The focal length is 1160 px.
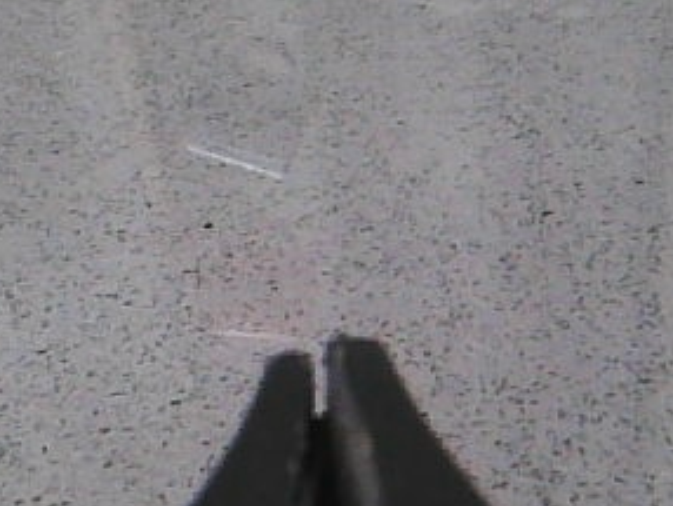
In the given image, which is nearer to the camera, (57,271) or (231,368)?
(231,368)

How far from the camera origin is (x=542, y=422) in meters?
0.318

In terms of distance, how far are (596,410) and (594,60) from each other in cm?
19.2

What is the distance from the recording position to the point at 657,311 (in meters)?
0.348

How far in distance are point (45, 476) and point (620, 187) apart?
208 millimetres

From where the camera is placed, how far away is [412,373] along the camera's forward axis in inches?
13.18

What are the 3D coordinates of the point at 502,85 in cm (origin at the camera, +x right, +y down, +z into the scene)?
(6.6, -6.6, 45.6)

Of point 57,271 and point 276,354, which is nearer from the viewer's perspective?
point 276,354

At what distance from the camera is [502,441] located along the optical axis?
1.028ft

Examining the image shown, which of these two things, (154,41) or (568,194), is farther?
(154,41)

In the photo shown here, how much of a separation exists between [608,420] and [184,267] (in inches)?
5.58

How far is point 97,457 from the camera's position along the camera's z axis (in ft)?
1.044

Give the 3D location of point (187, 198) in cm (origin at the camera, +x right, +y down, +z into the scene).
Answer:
(-5.3, -1.9, 41.0)

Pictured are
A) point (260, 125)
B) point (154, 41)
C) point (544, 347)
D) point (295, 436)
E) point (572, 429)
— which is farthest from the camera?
point (154, 41)

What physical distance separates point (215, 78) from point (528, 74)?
128 millimetres

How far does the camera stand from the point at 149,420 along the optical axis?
12.91 inches

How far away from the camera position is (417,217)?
0.392m

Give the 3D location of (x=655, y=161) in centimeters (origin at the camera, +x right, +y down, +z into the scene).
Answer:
(11.2, -3.2, 40.8)

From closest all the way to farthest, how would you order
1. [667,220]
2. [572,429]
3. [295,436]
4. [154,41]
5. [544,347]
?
[295,436]
[572,429]
[544,347]
[667,220]
[154,41]

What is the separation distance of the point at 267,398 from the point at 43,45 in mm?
440

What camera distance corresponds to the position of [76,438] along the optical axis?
324 millimetres

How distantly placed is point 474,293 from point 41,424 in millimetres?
133

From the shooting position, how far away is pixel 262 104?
457 mm
